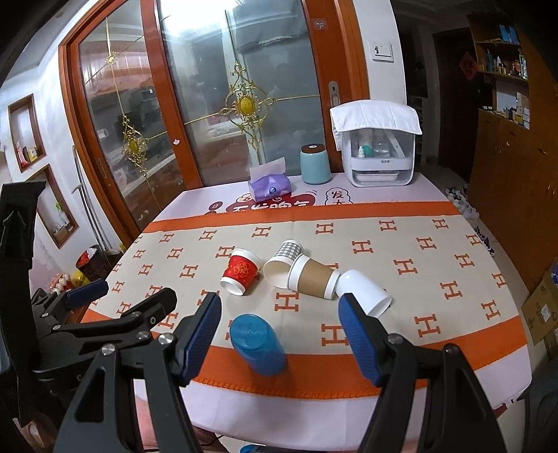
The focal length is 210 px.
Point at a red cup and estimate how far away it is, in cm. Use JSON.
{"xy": [243, 268], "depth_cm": 40.4}
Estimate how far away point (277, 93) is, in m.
0.68
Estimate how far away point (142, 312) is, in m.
0.11
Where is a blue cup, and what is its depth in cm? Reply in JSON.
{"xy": [254, 340], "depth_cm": 23.8}
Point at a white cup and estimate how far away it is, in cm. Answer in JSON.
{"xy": [372, 299], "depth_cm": 29.6}
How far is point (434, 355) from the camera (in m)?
0.06
